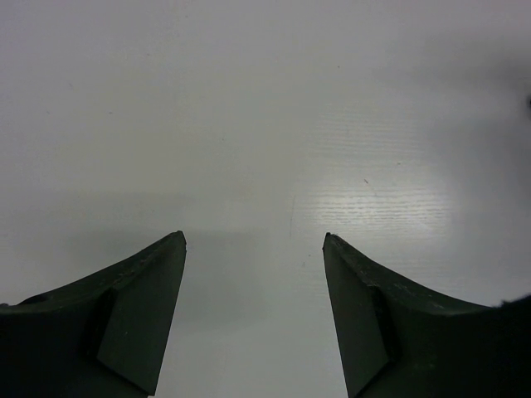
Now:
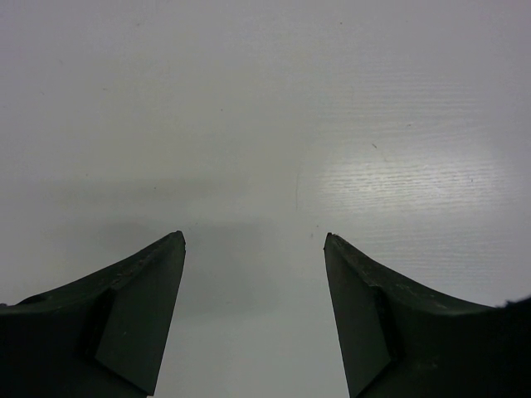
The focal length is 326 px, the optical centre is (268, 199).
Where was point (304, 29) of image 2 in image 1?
[306, 70]
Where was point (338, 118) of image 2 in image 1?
[334, 154]
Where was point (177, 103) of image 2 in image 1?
[182, 130]
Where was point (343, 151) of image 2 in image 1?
[336, 184]
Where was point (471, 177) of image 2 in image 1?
[454, 215]
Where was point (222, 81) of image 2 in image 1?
[226, 112]
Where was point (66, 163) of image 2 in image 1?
[67, 181]
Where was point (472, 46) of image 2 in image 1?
[456, 96]
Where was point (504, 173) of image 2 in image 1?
[484, 213]
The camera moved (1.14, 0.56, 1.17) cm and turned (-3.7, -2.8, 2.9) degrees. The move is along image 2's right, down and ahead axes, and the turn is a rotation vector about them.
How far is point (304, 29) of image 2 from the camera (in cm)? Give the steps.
Same point in image 1: (306, 70)
Lens distortion: small
With the camera's turn undone = (306, 70) rotated by (3.7, 2.8, -2.9) degrees = (316, 42)
Shift in y = 42 − 29 = 13 px
Pixels from centre = 42 − 199 = -157 px
Depth = (focal length × move down − pixels from centre × move ahead) / shift = (326 × 0.56 − (-157) × 1.17) / 13 = (182.56 − (-183.69)) / 13 = 366.25 / 13 = 28.2 cm
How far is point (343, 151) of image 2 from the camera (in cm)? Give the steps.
Same point in image 1: (336, 184)
Lens distortion: small
With the camera's turn undone = (336, 184) rotated by (3.7, 2.8, -2.9) degrees = (352, 159)
Shift in x = 352 − 343 = 9 px, too small to triangulate
Depth ≈ 27.8 cm
